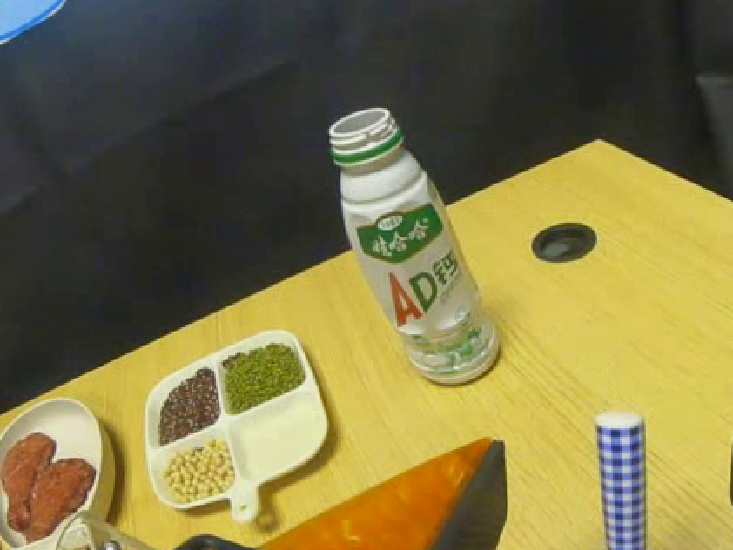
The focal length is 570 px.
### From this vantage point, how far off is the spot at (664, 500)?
It's 0.234 m away.

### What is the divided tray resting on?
A light wooden table.

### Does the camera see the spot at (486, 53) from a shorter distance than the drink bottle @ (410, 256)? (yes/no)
no

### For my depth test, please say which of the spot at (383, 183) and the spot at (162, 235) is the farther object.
It would be the spot at (162, 235).

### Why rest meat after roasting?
To help it keep its juices.

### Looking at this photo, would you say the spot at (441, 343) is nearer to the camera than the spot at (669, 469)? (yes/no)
no

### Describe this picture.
An open white bottle stands on a wooden table near a divided tray of beans and a dish of reddish-brown pieces, with an orange and black gripper finger at the bottom edge.

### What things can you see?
A bottle, a divided tray with beans, a dish with reddish-brown pieces, a blue and white checkered stick-like object, a wooden table and part of a gripper.

